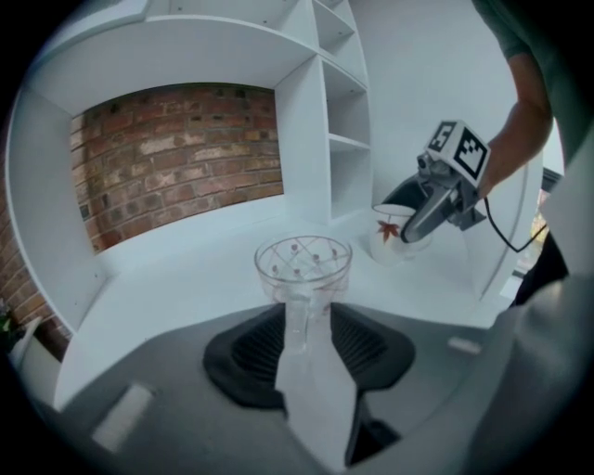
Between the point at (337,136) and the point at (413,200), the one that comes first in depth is the point at (413,200).
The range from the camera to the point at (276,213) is 555 mm.
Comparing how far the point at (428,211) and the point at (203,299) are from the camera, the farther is the point at (203,299).
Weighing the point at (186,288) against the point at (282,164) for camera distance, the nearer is the point at (186,288).
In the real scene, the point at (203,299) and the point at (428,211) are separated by 347 mm, point to point.
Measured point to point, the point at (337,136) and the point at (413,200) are 272 mm apart.
